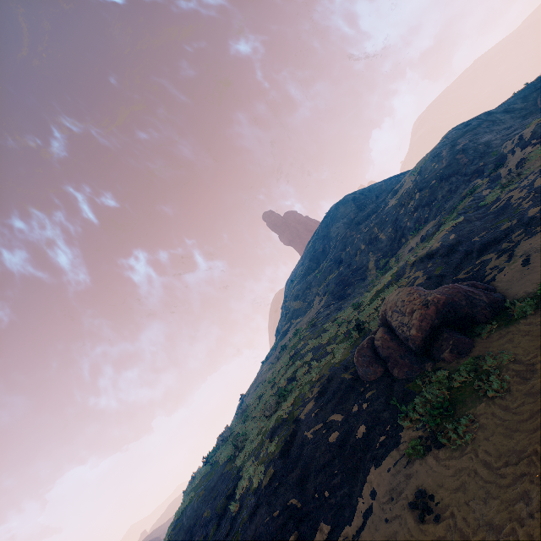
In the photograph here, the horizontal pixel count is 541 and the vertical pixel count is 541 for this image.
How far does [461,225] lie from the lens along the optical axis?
617 inches

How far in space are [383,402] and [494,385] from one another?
3.74m

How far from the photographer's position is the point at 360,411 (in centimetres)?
992

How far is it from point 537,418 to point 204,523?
47.4 feet

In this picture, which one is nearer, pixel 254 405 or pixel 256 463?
pixel 256 463

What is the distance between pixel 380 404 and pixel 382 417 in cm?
50

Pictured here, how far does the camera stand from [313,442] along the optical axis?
10.3 metres

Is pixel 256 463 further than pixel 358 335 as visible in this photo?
No

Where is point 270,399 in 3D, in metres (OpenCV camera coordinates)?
(0.03, 7.63, 16.02)

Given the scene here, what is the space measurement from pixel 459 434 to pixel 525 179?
1569cm

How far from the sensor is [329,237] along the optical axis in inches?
1763

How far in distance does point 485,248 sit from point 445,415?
890cm

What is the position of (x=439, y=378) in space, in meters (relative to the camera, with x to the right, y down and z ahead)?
(5.27, 3.37, 8.45)

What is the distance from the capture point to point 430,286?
13.2 m

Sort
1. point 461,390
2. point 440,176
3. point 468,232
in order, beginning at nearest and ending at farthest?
1. point 461,390
2. point 468,232
3. point 440,176

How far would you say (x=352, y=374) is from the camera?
12.1m

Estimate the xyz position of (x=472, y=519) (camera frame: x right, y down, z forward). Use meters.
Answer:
(3.63, 4.48, 4.87)

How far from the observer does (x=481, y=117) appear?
3005 cm

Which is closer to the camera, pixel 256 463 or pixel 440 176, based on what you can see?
pixel 256 463

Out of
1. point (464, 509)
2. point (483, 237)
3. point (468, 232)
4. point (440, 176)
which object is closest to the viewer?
point (464, 509)

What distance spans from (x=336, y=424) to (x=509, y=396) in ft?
19.0

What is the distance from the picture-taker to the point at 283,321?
4338 centimetres

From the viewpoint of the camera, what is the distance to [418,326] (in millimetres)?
9609
